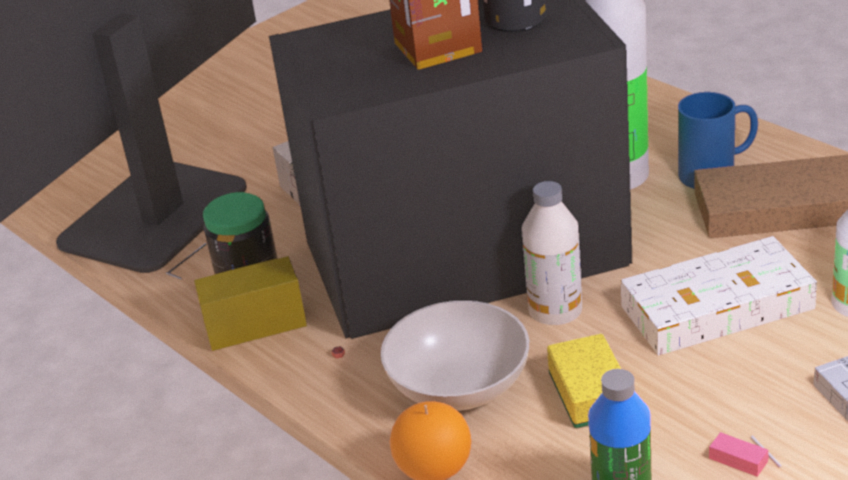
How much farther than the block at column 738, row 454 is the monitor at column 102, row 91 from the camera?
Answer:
0.3 m
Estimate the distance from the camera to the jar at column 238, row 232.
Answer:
1.7 m
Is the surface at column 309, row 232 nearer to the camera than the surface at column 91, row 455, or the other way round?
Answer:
The surface at column 309, row 232
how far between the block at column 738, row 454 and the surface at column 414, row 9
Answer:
0.6 m
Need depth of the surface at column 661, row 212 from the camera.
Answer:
1.8 m
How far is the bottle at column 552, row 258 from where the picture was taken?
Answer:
1.6 m
